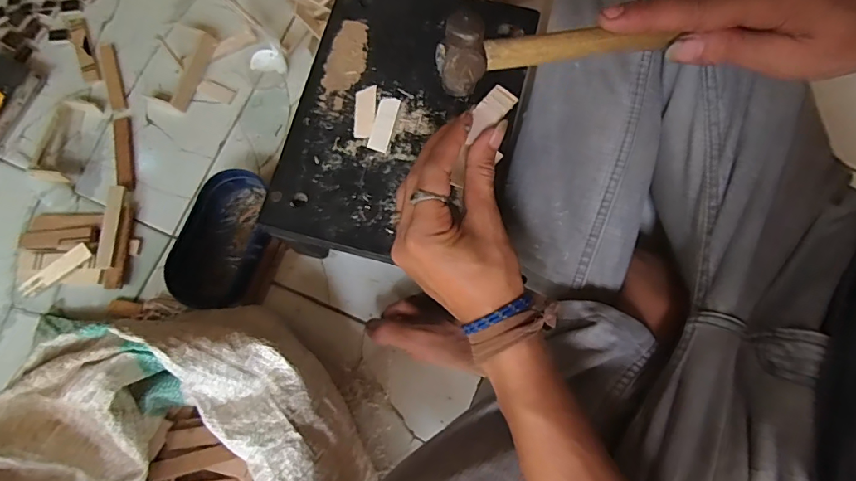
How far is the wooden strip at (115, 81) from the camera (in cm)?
61.1
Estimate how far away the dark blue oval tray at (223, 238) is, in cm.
53.2
